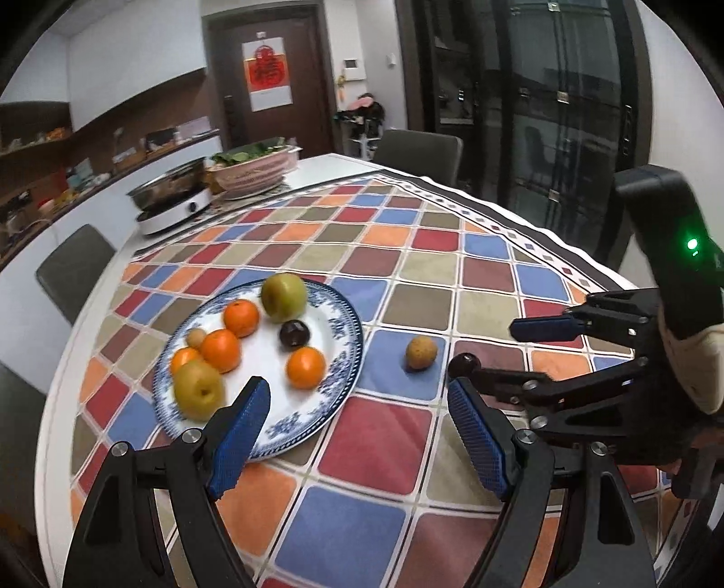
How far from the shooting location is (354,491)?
0.153 meters

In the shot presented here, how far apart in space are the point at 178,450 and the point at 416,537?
0.475 feet

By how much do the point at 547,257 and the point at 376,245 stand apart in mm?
256

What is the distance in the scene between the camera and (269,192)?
0.689m

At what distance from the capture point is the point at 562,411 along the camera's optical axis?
0.087 meters

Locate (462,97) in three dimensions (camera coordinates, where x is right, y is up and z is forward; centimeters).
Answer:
(100.2, 204.5, 199.2)

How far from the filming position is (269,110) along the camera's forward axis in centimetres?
176.0

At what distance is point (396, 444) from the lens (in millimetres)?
177

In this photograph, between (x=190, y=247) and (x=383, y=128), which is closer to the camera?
(x=190, y=247)

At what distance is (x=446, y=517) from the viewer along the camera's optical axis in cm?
13.1

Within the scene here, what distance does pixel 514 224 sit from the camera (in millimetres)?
415

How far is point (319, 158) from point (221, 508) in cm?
116.0

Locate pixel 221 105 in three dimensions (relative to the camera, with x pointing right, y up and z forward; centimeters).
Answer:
(-103.9, 153.3, 150.6)

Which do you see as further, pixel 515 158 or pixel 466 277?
pixel 515 158

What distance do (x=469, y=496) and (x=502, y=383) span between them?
0.081 m

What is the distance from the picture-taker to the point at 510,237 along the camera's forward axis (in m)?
0.379

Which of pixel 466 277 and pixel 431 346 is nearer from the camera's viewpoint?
pixel 431 346

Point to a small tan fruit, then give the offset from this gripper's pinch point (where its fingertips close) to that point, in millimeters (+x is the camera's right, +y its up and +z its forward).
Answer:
(196, 338), offset (-163, 4, 114)
